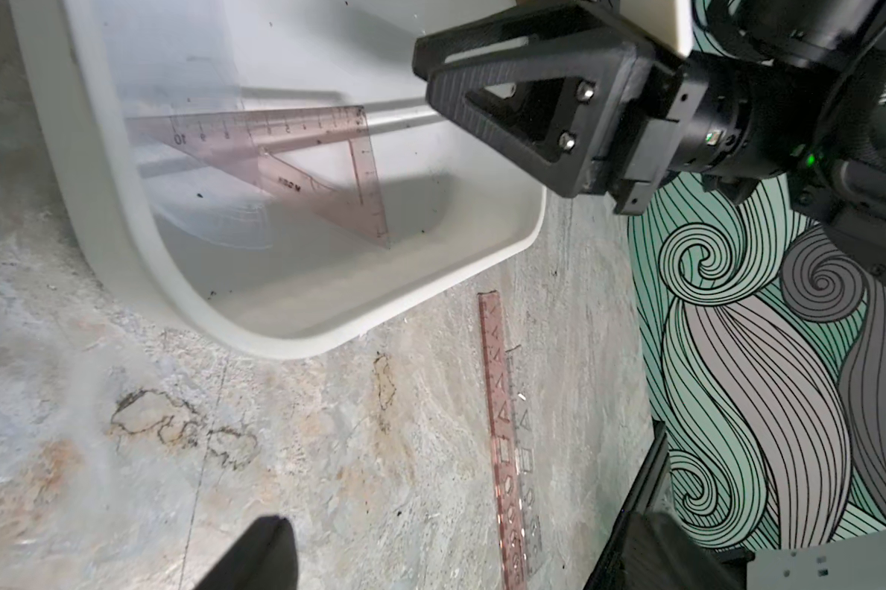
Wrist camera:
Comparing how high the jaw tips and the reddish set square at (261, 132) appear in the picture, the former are lower.
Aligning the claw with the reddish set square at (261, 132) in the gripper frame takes 9 cm left and 3 cm up.
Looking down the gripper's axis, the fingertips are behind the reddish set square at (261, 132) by 15 cm.
